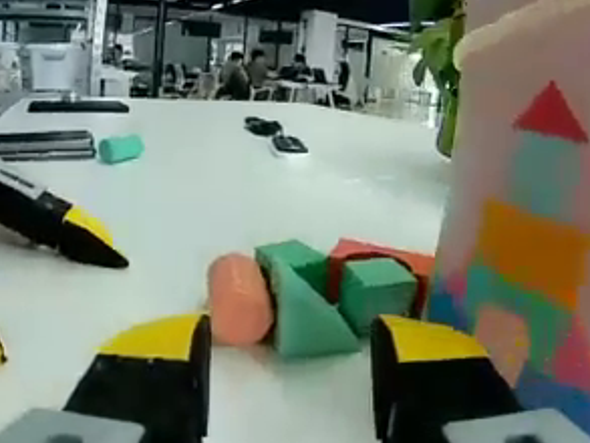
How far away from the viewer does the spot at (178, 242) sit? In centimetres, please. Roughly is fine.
29 cm

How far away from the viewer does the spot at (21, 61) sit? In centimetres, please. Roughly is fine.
170 cm

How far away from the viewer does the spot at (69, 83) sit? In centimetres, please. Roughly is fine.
189 cm

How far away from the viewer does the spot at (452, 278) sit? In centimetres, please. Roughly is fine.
14 cm

